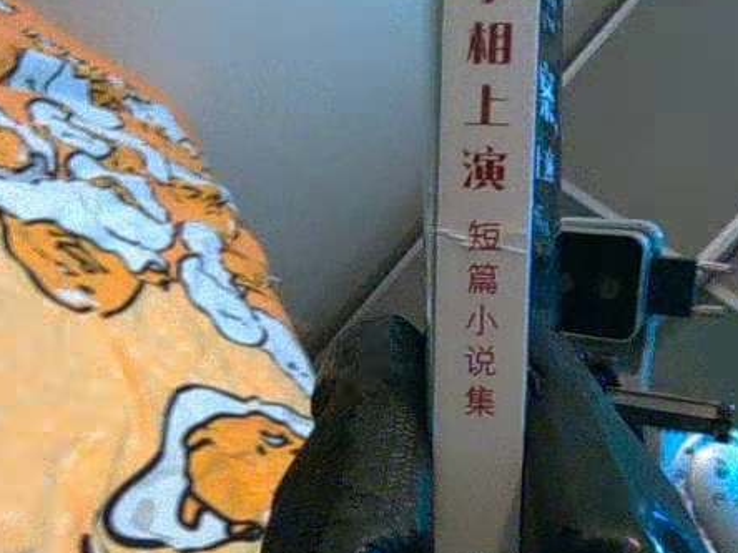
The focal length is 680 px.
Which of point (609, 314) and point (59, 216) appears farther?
point (59, 216)

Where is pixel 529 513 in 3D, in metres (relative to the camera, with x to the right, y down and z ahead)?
(0.015, 0.023, 0.063)

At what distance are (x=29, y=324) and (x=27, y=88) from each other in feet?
1.605

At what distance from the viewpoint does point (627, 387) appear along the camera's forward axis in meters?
0.256

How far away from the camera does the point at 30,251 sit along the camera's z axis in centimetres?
52.5

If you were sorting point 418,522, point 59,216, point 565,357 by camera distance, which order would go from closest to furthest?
point 418,522 → point 565,357 → point 59,216

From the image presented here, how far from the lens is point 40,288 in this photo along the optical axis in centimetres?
50.5

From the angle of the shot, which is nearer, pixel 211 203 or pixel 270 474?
pixel 270 474

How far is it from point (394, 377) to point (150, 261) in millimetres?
635

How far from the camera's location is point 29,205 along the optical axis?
58.3 cm

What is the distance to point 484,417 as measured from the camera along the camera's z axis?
0.067 meters

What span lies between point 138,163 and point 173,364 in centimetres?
42.5

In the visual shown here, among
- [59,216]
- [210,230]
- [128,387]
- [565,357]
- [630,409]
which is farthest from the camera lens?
[210,230]

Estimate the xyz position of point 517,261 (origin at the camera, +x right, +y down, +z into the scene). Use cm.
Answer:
(1.5, -0.1, 6.6)

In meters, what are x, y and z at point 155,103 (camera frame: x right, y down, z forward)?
(-0.373, -0.300, 1.209)

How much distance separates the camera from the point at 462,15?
0.066m

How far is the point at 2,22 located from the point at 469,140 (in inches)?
41.51

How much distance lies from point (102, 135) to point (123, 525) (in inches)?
24.18

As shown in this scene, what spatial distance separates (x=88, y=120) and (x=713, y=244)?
3.447 feet

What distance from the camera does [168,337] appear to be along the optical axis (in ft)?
1.890

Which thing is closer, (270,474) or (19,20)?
(270,474)

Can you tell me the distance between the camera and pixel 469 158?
0.219 feet

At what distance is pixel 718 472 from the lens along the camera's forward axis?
30.3 centimetres
